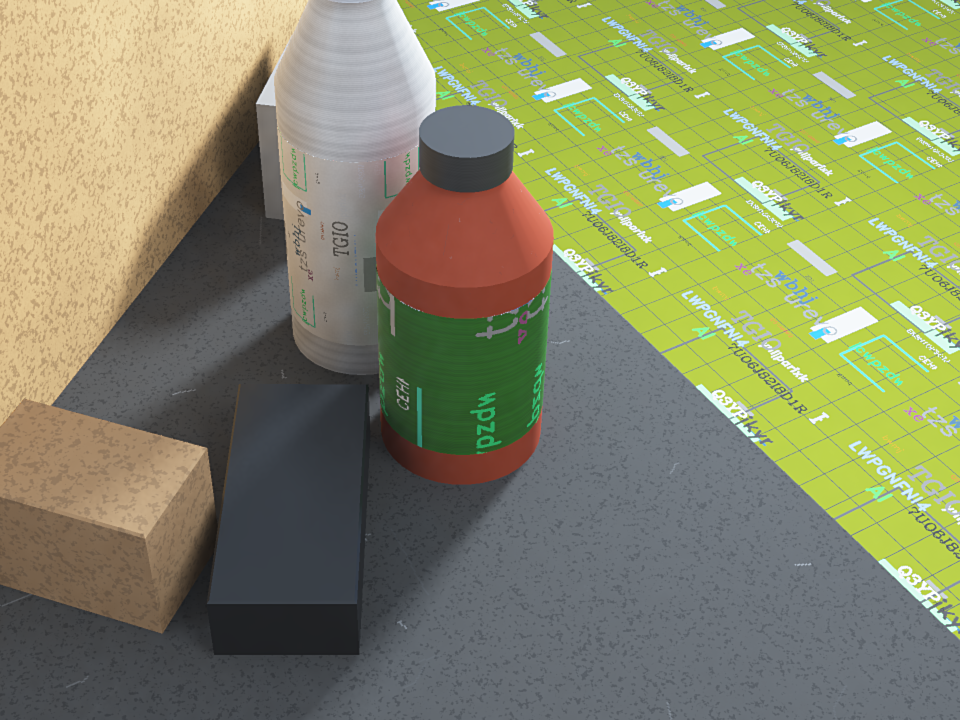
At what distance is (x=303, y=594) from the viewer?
1.543 feet

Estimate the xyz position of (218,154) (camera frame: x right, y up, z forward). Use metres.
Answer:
(-0.113, 0.089, 0.664)

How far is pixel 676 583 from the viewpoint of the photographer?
1.678 feet

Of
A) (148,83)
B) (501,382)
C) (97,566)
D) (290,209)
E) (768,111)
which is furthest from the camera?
(768,111)

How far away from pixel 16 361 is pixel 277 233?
148mm

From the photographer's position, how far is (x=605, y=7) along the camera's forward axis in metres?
2.122

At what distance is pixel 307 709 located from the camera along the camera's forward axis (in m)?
0.470

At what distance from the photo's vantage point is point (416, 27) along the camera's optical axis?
2068mm

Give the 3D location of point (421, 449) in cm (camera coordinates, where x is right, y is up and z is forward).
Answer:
(-2.1, -3.1, 53.7)

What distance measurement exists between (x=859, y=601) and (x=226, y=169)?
33.4cm

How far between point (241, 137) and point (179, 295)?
0.099 metres

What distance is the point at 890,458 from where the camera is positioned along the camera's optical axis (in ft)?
4.821

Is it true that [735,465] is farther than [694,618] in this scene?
Yes

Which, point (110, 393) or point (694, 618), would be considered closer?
point (694, 618)

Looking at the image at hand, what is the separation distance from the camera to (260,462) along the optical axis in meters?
0.512

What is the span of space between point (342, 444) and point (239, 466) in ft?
0.116

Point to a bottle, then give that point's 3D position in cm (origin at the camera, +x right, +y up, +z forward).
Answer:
[463,305], at (-0.5, 1.7, 48.9)

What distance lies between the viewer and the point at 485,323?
1.624 ft
